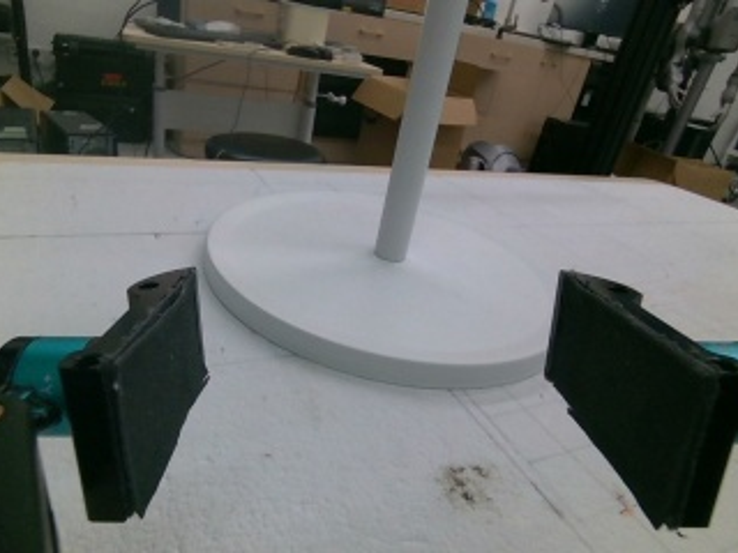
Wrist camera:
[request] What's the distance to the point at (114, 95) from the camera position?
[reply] 2.39 m
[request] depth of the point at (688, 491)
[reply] 0.07 m
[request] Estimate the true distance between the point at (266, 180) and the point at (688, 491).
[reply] 0.39 m
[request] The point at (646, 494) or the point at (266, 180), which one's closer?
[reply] The point at (646, 494)
